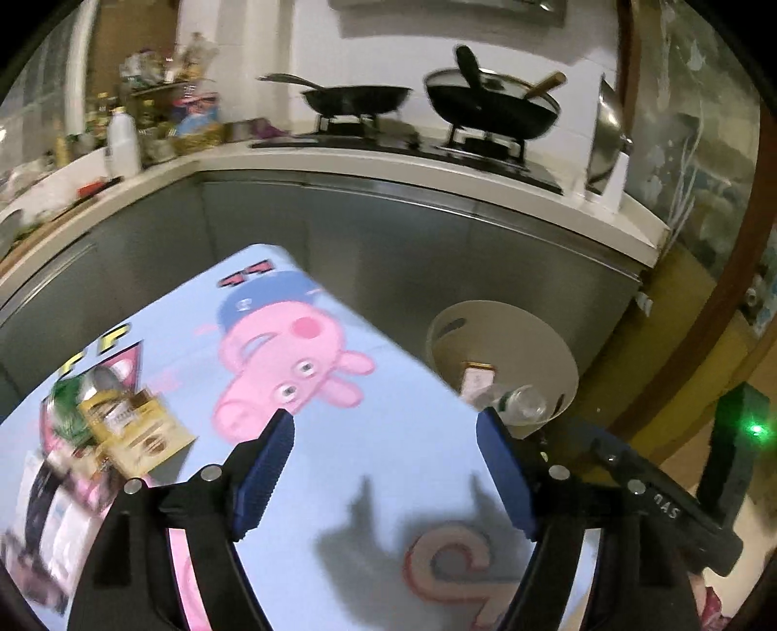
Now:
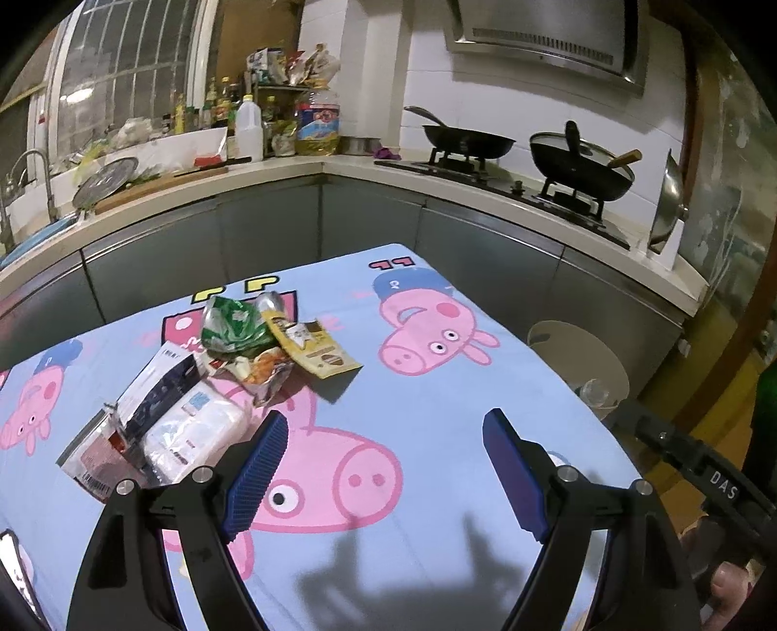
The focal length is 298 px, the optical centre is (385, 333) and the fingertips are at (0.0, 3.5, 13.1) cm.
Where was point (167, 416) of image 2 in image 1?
[46, 528]
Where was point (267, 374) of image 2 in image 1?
[100, 473]
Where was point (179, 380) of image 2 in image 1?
[45, 489]
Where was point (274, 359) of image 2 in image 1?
[102, 455]
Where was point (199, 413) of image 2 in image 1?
[64, 523]
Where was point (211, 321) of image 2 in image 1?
[55, 412]
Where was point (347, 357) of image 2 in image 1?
[177, 431]
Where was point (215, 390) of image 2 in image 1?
[72, 494]
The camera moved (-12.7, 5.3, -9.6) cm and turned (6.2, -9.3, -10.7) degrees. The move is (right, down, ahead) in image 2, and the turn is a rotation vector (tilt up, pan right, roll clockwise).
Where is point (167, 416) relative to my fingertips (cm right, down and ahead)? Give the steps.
Match in image 1: (46, 528)
Lens distortion: too large to triangulate
Depth by eye: about 20.3 cm
Right of the camera: about -19.2 cm
Down from the camera: about 7.3 cm
Offset = (right, down, depth) - fingertips = (-19.2, 7.3, 20.3) - (0.0, 3.5, 13.1) = (-19.2, 3.8, 7.2) cm
Would the fingertips close on that exact spot? no
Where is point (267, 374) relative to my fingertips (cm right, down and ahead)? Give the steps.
Match in image 1: (100, 473)
Lens distortion: too large to triangulate
Depth by eye: about 26.7 cm
Right of the camera: about -11.2 cm
Down from the camera: about 3.9 cm
Offset = (right, down, depth) - fingertips = (-11.2, 3.9, 26.7) - (0.0, 3.5, 13.1) = (-11.2, 0.4, 13.6) cm
Would the fingertips close on that exact spot? no
